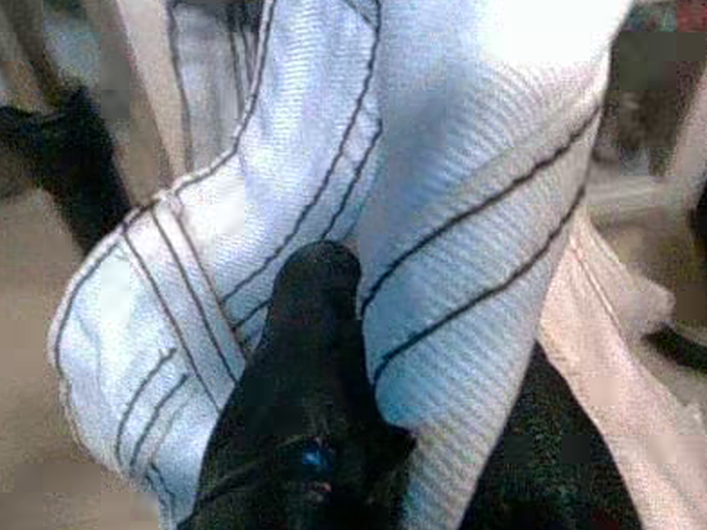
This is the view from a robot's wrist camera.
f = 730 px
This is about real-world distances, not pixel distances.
The direct distance between the spot at pixel (396,31) and the spot at pixel (563,453) works out to 3.8 cm.
Between the spot at pixel (184,423) and the spot at pixel (662,212), the more distant from the lens is the spot at pixel (662,212).
Seen from the camera, of the spot at pixel (393,31) and the spot at pixel (344,105) the further one is the spot at pixel (344,105).
Looking through the camera, the spot at pixel (396,31) is about 6.4 cm away.
Looking at the spot at pixel (119,24) and the spot at pixel (563,453), the one further back is the spot at pixel (119,24).
The actual distance between the spot at pixel (344,105) and the spot at pixel (119,24) is close to 65.8 cm.
